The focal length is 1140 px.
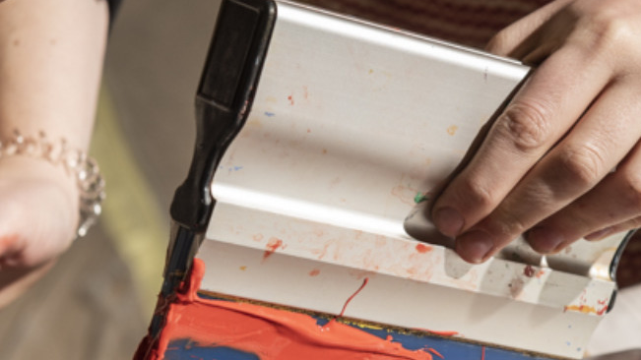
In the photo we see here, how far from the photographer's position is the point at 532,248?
460 millimetres

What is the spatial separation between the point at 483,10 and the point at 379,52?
1.25 feet

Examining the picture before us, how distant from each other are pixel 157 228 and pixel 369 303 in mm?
1338

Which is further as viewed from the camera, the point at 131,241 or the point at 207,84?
the point at 131,241

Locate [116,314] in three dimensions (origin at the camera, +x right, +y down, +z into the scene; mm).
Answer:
(-280, 187, 1630)

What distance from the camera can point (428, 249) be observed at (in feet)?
1.46

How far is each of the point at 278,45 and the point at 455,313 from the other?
0.14 metres

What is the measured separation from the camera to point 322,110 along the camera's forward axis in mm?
411

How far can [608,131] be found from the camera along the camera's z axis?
17.2 inches

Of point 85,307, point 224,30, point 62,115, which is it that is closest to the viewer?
point 224,30

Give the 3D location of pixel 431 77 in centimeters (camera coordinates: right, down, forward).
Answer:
(4, -4, 42)

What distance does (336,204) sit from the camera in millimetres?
431

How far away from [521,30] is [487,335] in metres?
0.13

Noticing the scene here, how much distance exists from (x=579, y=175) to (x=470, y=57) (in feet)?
0.20

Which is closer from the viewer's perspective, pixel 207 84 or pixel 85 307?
pixel 207 84

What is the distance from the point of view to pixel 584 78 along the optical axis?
1.43 ft

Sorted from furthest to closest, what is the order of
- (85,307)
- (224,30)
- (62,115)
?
(85,307)
(62,115)
(224,30)

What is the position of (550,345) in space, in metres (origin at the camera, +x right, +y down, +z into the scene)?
(0.10, 0.07, 0.48)

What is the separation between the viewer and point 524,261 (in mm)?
461

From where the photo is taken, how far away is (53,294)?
165 centimetres

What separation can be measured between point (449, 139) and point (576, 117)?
2.1 inches

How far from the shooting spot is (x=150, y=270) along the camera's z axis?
5.51 feet
